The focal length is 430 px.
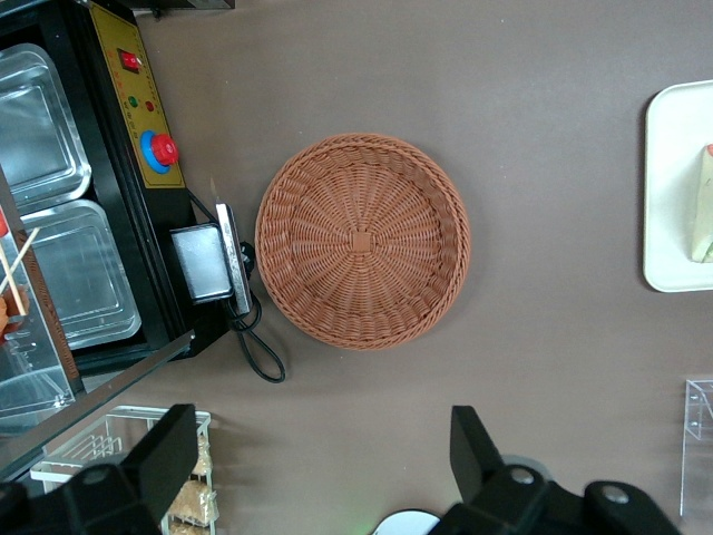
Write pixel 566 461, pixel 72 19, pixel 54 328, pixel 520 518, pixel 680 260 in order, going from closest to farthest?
pixel 520 518, pixel 54 328, pixel 72 19, pixel 680 260, pixel 566 461

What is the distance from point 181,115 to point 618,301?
2.240 feet

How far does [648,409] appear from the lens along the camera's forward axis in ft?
2.050

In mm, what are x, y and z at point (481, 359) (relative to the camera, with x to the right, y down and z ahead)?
(183, 128, 645)

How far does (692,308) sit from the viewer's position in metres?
0.588

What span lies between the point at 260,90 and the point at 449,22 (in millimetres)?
272

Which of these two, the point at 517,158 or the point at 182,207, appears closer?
the point at 517,158

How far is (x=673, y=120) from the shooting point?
21.38 inches

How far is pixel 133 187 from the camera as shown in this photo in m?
0.531

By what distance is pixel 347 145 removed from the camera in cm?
55.3

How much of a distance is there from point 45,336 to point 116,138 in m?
0.248

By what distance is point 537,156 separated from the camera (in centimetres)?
57.6

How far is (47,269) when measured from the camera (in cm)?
59.8

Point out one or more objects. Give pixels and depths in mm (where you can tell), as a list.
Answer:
- sandwich (702, 205)
- basket (362, 239): 614 mm

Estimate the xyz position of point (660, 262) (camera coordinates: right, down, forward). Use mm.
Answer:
(405, -15, 578)

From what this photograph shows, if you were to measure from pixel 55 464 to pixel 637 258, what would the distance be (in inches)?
36.42

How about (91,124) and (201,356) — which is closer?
(91,124)

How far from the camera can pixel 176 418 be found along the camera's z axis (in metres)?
0.133
